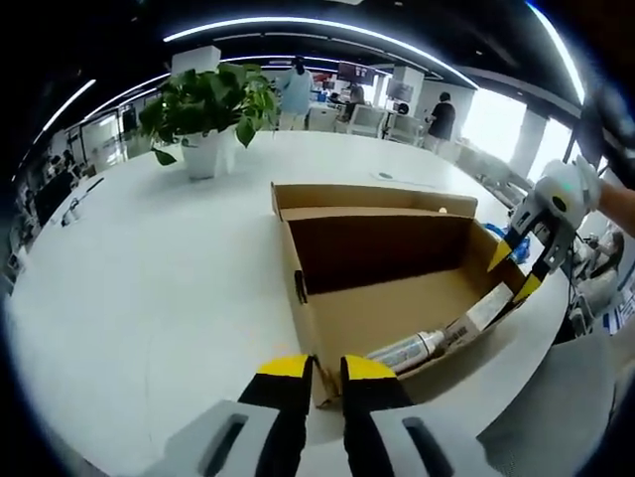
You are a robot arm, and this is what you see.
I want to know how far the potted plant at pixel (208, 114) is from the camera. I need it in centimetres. 29
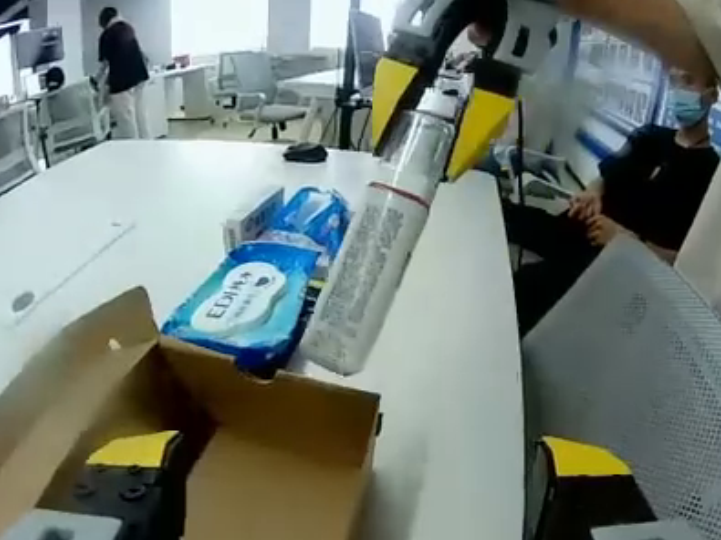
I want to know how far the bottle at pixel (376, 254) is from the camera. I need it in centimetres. 16
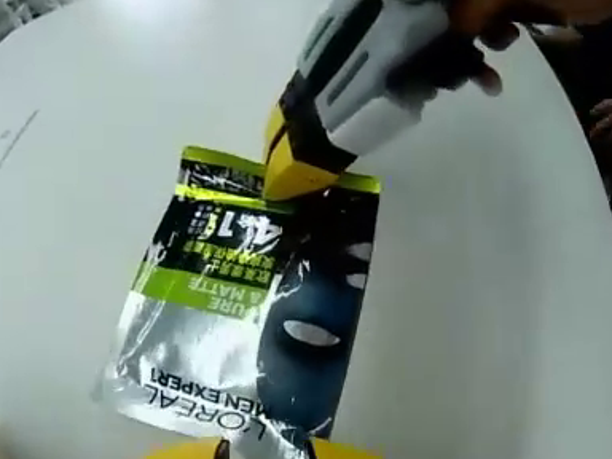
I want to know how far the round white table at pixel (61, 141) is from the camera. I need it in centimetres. 23
